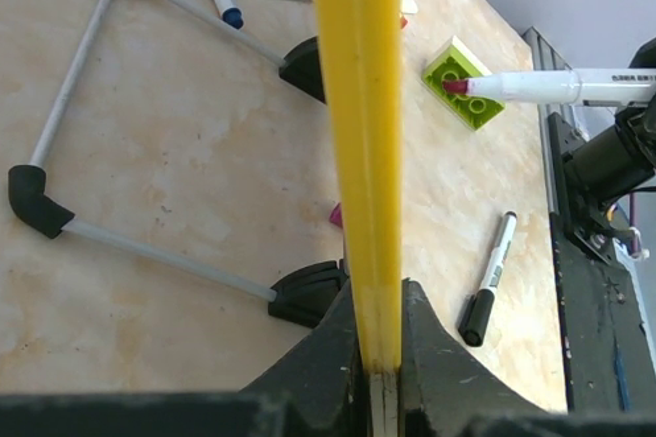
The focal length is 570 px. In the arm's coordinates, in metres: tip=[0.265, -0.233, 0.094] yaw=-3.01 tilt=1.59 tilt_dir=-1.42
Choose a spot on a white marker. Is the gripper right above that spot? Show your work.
White marker: at (613, 89)
Where the gripper would land: (225, 406)
Gap right in the image ≈ 0.026 m
Gap up in the image ≈ 0.042 m
Image right, in the arm's axes = (cos(yaw), sin(yaw)) = (cos(-3.01), sin(-3.01)) = (-0.991, -0.131)
Image up, in the arm's axes = (-sin(yaw), cos(yaw)) = (0.131, -0.991)
Move = gap right × image right + gap up × image up = 0.026 × (-0.991, -0.131) + 0.042 × (0.131, -0.991) = (-0.020, -0.045) m
New position = tip + move = (0.265, -0.233) + (-0.020, -0.045) = (0.245, -0.278) m
Length of the move = √((-0.020)² + (-0.045)²) = 0.049 m
Lined up (within 0.02 m)? 0.049 ≥ 0.02, so no
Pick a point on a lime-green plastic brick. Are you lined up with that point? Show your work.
Lime-green plastic brick: at (453, 66)
Where the gripper would land: (225, 406)
Gap right in the image ≈ 0.125 m
Gap up in the image ≈ 0.308 m
Image right, in the arm's axes = (cos(yaw), sin(yaw)) = (cos(-3.01), sin(-3.01)) = (-0.991, -0.131)
Image up, in the arm's axes = (-sin(yaw), cos(yaw)) = (0.131, -0.991)
Move = gap right × image right + gap up × image up = 0.125 × (-0.991, -0.131) + 0.308 × (0.131, -0.991) = (-0.084, -0.322) m
New position = tip + move = (0.265, -0.233) + (-0.084, -0.322) = (0.181, -0.555) m
Length of the move = √((-0.084)² + (-0.322)²) = 0.333 m
Lined up (within 0.02 m)? 0.333 ≥ 0.02, so no
